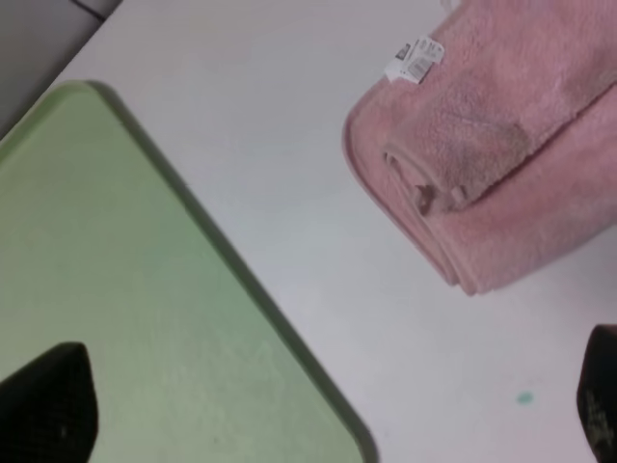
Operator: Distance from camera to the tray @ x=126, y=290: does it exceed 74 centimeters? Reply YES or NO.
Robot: NO
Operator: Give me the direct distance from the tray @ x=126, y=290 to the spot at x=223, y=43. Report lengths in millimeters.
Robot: 206 millimeters
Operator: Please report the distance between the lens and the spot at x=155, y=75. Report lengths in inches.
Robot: 18.9 inches
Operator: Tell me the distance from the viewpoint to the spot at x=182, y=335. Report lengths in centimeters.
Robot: 43.1 centimeters
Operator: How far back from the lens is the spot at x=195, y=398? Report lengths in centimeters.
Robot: 41.8 centimeters
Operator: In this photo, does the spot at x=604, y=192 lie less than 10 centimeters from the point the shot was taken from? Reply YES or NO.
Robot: NO
